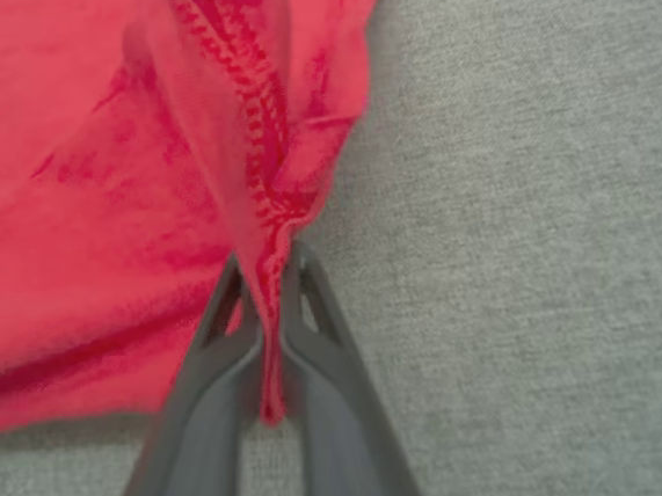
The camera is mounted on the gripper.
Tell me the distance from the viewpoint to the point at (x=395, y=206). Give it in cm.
The point at (x=395, y=206) sits about 14 cm away.
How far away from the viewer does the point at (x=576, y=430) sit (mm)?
Approximately 116 mm.
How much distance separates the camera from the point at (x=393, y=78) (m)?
The depth is 0.16 m.
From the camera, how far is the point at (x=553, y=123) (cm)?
Maybe 14 cm.
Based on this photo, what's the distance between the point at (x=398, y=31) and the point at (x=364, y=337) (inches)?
Looks like 4 in.
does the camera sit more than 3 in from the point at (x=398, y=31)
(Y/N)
Y
